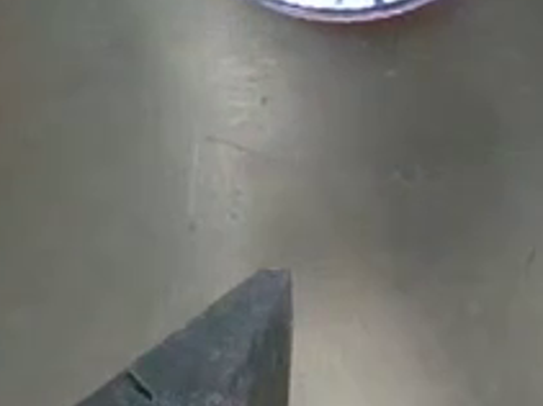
### Which object, the spot at (274, 368) or the spot at (310, 263), has more distance to the camera?
the spot at (310, 263)

### Distance of the spot at (163, 101) from the lens?
about 30.6 cm

### Is the spot at (356, 199) less than 16 cm out from the lens?
no

### Distance of the spot at (325, 235) from camera < 40 cm?
yes

